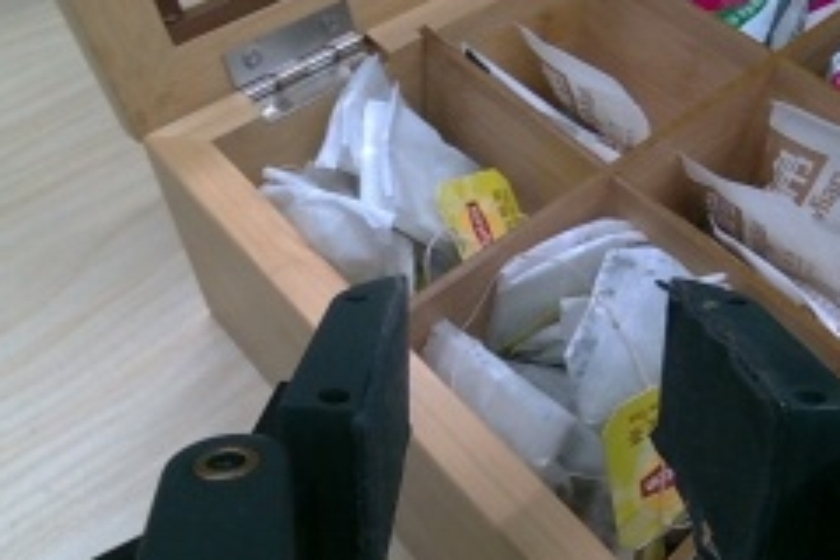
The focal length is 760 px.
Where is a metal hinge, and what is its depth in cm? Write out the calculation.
Location: (302, 57)
Edge pixels: (246, 90), (359, 33)
Size in pixels = √((359 − 246)² + (90 − 33)²) = 127 px
Physical size ≈ 3.5 cm
Depth = focal length × physical size / size in pixels = 760 × 3.5 / 127 = 20.9 cm
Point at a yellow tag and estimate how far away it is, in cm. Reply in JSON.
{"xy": [642, 484], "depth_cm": 14.2}
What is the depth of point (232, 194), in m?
0.173
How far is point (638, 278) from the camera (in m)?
0.146
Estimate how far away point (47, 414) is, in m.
0.221
